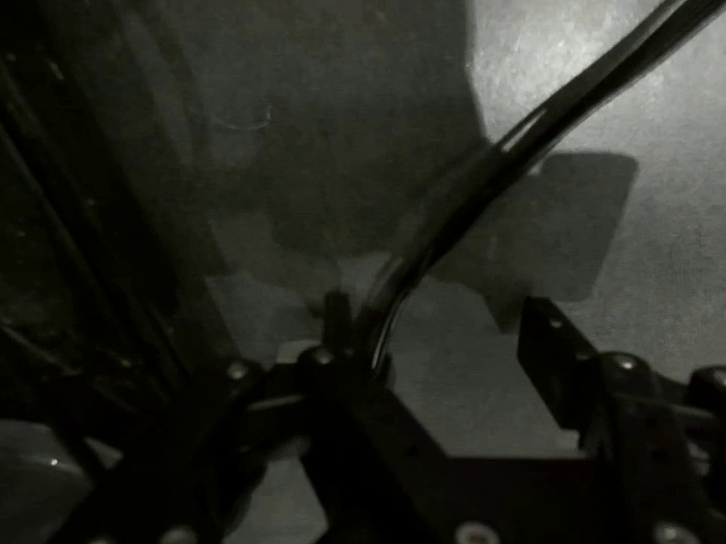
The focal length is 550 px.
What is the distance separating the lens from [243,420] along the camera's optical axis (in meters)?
0.11

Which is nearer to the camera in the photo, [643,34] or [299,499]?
[299,499]

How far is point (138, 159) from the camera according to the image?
160 mm

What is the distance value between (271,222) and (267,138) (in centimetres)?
2.7

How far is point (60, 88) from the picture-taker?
149mm

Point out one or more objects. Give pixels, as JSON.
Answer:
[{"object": "black cord", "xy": [511, 170]}]

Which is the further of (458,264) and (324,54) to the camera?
(458,264)

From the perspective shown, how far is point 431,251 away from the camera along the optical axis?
17.2cm

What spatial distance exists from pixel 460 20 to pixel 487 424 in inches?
5.57

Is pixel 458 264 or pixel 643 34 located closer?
pixel 643 34

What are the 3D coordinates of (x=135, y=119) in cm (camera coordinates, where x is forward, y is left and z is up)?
(15.4, 6.4, 4.3)

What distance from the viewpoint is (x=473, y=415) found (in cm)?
20.8

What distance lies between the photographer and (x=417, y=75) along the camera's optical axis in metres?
0.14

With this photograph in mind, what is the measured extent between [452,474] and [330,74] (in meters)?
0.11

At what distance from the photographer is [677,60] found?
0.456 ft

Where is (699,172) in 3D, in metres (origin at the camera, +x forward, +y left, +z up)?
(0.154, -0.090, 0.027)

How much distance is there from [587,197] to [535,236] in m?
0.02

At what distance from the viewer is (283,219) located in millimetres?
169
